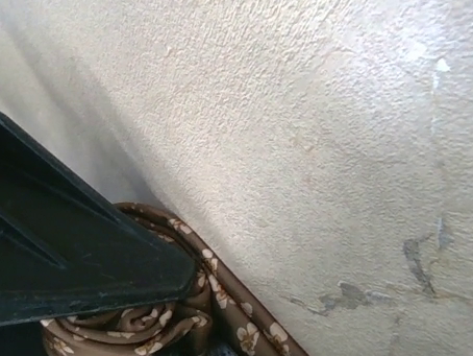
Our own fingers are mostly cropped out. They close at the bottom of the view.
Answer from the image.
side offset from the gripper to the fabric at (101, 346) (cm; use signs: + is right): -2.6
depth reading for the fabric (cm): 13.0
